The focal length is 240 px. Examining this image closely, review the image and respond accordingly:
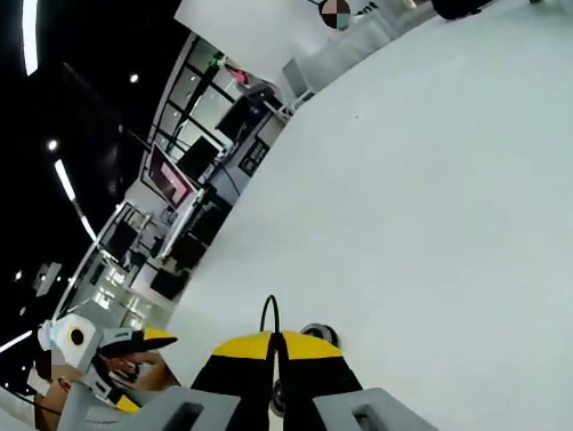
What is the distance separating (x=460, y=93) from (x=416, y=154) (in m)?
0.142

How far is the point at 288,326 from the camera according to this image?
24.7cm

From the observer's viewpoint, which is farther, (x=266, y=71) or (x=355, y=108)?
(x=266, y=71)

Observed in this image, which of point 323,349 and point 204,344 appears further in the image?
point 204,344

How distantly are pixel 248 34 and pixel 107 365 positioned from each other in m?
2.449

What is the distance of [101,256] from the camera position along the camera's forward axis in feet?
12.505

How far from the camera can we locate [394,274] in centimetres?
19.3

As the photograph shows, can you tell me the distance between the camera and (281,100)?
2260mm

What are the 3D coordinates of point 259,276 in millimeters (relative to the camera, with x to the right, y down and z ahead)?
(-41, 94, 365)

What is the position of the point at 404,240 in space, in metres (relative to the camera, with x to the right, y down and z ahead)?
(0.111, 0.024, 0.207)

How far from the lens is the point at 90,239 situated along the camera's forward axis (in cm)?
386.5

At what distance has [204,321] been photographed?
0.399 metres

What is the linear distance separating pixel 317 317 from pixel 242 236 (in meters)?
0.339

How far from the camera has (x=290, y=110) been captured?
2302 mm

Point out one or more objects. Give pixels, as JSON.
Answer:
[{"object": "rubber ring", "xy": [269, 316]}]

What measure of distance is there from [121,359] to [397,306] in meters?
0.380

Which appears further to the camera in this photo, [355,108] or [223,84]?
[223,84]

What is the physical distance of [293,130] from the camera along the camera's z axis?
84.7 cm
